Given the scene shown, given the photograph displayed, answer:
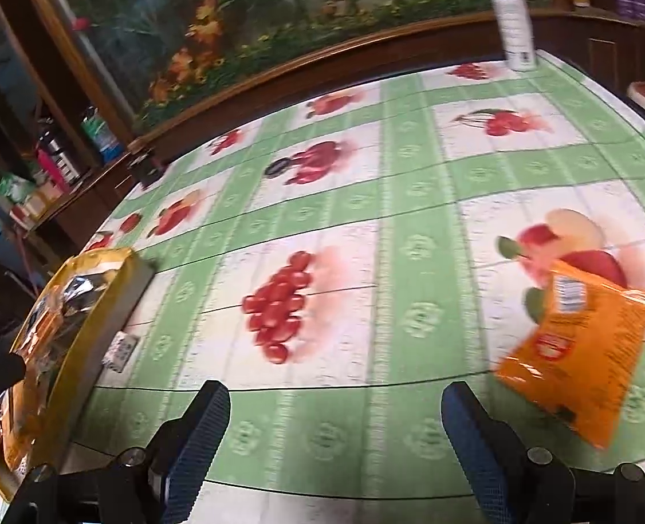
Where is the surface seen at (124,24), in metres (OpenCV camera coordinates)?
(-0.796, -0.975, 1.011)

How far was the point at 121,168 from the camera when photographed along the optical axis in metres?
1.349

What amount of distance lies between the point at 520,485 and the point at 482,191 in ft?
0.735

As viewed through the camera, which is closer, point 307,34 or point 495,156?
point 495,156

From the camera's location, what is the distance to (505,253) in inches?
7.63

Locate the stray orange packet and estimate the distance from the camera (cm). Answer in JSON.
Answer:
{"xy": [579, 350], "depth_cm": 11.8}

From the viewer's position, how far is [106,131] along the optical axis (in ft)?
4.215

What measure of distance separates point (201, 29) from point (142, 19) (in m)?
0.295

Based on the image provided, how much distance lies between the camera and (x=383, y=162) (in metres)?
0.322

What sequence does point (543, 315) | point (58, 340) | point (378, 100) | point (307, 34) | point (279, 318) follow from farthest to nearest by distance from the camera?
point (307, 34)
point (378, 100)
point (58, 340)
point (279, 318)
point (543, 315)

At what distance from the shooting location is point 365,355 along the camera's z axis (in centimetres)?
18.5

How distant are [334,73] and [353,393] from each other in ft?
3.790

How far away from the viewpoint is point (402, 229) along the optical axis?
0.806 feet

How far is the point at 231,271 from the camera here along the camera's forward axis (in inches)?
11.44

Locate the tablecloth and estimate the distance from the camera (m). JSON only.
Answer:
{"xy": [381, 253], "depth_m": 0.236}

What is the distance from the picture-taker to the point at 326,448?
0.155m

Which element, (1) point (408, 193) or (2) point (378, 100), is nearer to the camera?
(1) point (408, 193)

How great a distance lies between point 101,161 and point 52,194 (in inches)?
22.37

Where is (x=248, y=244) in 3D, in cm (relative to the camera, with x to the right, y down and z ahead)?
(-6.6, -1.6, 31.0)
